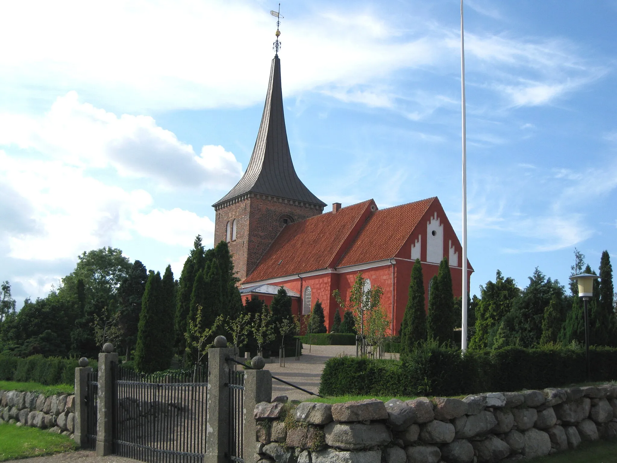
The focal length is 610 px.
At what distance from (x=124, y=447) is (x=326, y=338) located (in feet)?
59.3

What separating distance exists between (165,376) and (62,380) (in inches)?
192

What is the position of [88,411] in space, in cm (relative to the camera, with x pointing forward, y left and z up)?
(1084, 392, -320)

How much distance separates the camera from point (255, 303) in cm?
2141

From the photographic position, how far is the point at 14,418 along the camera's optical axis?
510 inches

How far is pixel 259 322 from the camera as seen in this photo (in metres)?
20.6

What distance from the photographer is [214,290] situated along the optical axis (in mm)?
17297

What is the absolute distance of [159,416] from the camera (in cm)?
980

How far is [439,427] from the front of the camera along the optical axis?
22.1 ft

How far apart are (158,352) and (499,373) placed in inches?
358

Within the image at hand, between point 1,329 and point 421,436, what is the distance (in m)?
16.1

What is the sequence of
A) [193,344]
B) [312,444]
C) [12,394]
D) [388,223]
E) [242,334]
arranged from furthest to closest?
[388,223]
[242,334]
[193,344]
[12,394]
[312,444]

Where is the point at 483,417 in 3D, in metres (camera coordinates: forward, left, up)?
(7.29, -2.10, -2.23)

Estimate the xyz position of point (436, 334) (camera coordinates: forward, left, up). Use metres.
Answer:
(18.05, -3.79, -3.06)

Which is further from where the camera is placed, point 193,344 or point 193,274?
point 193,274

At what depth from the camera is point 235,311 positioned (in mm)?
19750

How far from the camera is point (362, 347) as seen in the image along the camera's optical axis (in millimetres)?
18484

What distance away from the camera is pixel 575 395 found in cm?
862

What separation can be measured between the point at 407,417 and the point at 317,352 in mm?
17558

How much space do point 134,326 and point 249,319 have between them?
14.8 ft

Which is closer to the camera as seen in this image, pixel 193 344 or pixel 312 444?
pixel 312 444

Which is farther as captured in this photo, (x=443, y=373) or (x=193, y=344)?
(x=193, y=344)

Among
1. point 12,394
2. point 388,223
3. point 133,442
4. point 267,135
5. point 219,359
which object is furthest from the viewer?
point 267,135
